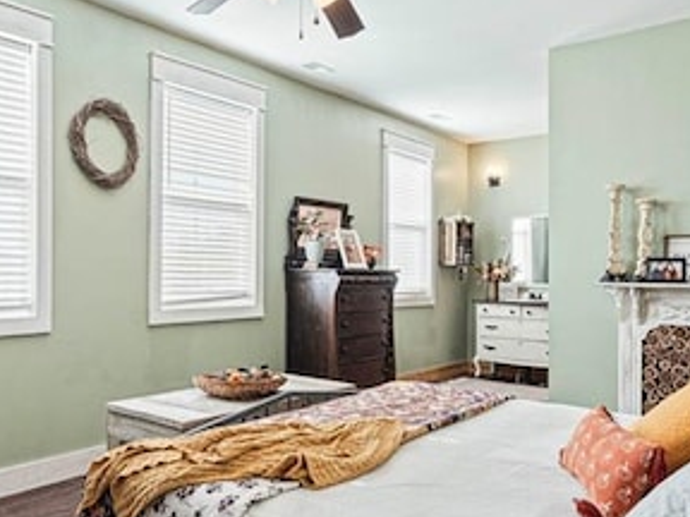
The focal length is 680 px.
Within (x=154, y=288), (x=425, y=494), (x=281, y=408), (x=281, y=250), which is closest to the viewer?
(x=425, y=494)

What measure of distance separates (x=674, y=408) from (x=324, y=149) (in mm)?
4329

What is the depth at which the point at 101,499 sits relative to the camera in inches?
75.7

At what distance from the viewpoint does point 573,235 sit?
4.98m

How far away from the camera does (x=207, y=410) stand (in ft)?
9.82

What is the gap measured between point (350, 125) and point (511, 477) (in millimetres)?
4677

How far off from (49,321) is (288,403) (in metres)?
1.49

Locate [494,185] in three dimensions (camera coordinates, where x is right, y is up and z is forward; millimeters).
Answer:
(1730, 864, 8073)

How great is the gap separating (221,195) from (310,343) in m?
1.34

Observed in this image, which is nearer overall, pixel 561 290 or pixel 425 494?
pixel 425 494

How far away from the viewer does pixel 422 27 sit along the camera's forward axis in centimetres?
450

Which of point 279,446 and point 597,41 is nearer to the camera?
point 279,446

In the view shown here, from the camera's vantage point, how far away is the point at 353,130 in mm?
6280

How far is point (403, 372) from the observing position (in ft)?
22.7

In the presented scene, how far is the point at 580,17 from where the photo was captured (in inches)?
174

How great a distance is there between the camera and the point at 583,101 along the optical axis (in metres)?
4.94

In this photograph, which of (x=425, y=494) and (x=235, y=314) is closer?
(x=425, y=494)

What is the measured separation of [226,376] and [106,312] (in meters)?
1.16

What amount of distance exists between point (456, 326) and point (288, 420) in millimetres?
5589

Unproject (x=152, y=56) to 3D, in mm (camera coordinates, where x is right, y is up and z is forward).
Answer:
(-1279, 1332, 4339)

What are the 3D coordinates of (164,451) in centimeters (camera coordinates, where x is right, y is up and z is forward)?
(-55, -58, 201)

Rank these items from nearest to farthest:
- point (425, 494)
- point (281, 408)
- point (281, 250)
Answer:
point (425, 494)
point (281, 408)
point (281, 250)

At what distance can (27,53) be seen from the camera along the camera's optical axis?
11.9ft
